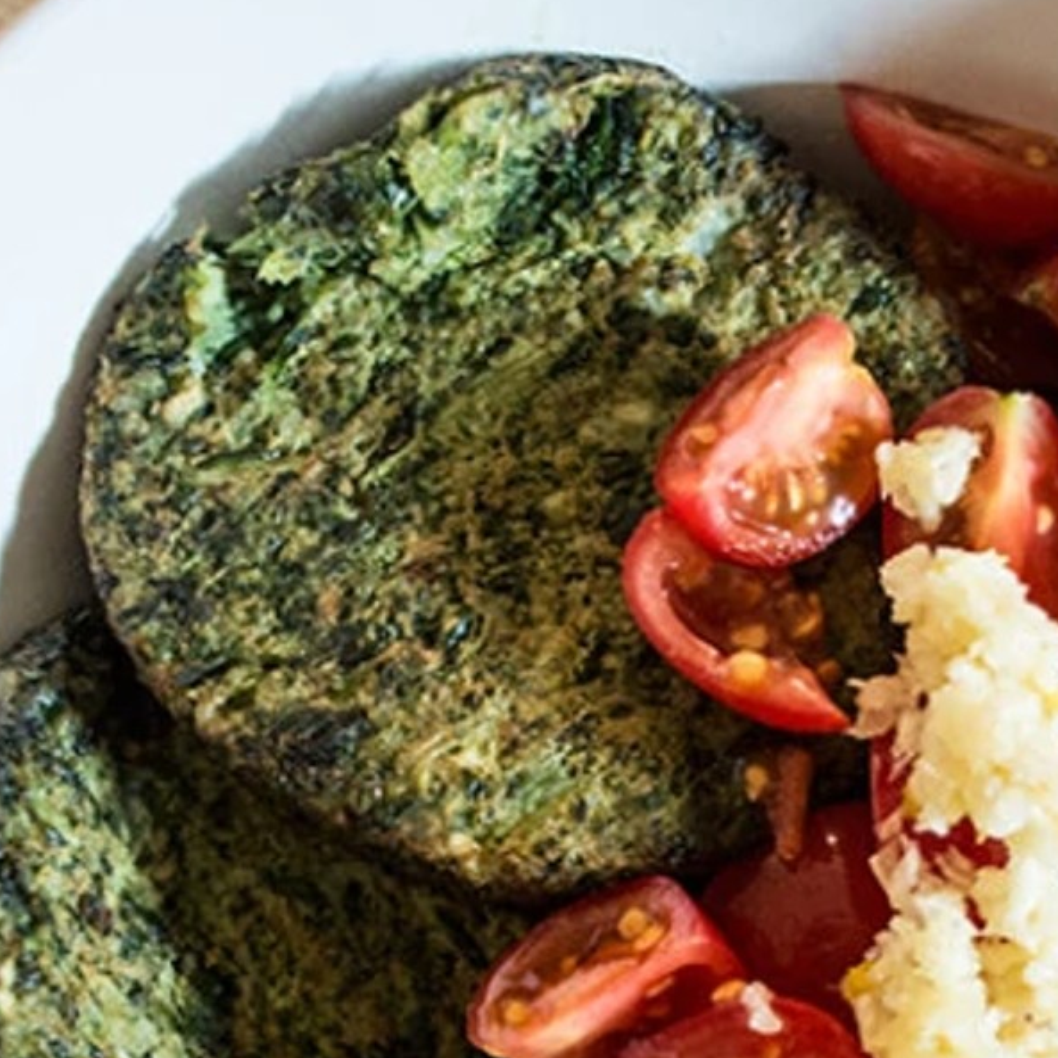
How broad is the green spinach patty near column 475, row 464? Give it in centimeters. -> 8.3 centimeters or so.
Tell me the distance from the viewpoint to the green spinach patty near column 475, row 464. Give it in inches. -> The green spinach patty near column 475, row 464 sits about 15.7 inches away.
